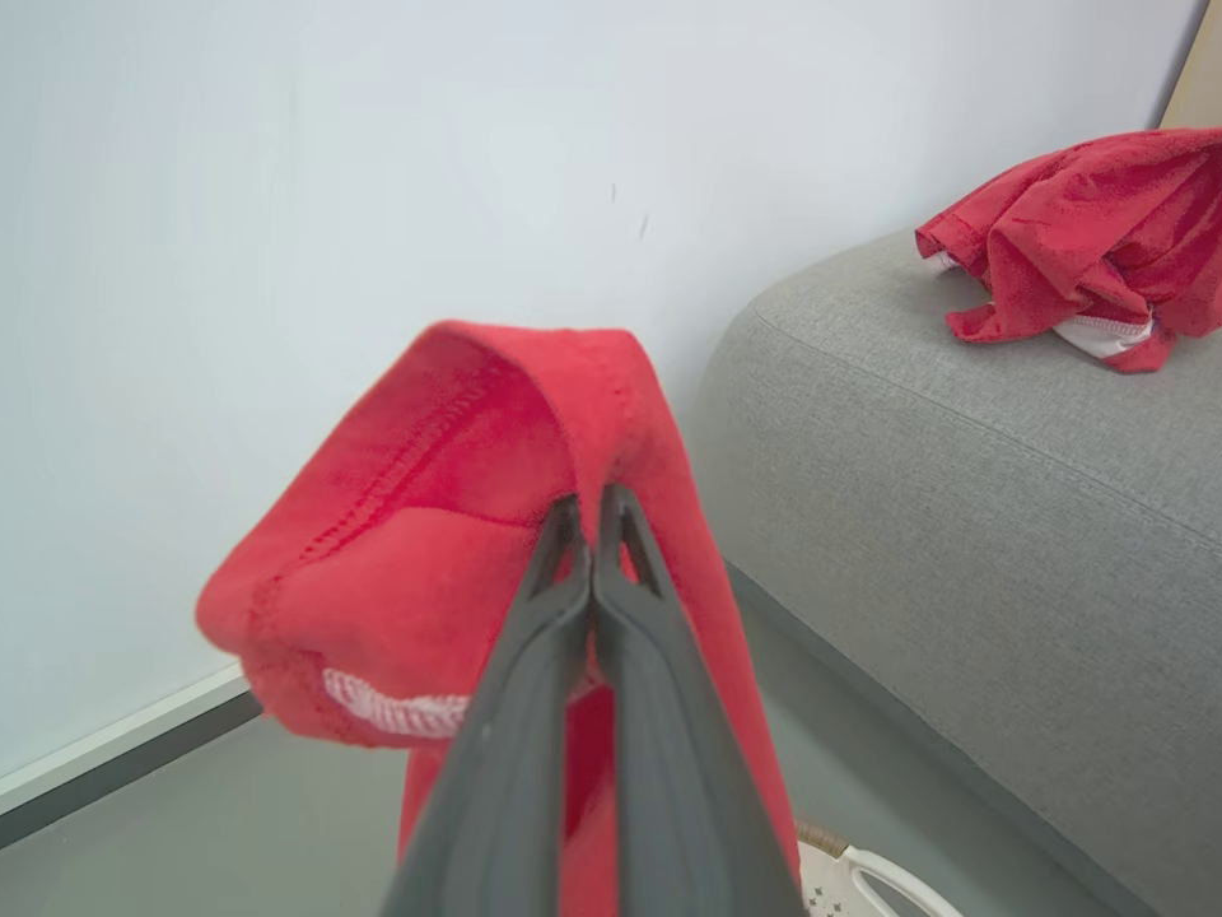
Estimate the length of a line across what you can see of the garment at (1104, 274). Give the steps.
Physical size ~ 12.4 cm
Edge pixels: (1099, 140), (1108, 363)
Size in the image = sqrt((1108 - 1099)**2 + (363 - 140)**2) = 223 px
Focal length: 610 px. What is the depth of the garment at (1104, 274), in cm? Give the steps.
Distance from the camera = focal length * physical size / size in the image = 610 * 12.4 / 223 = 33.9 cm
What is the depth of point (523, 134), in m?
0.440
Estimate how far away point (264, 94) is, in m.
0.339
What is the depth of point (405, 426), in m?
0.127
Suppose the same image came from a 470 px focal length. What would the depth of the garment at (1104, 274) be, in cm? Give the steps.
Distance from the camera = focal length * physical size / size in the image = 470 * 12.4 / 223 = 26.1 cm
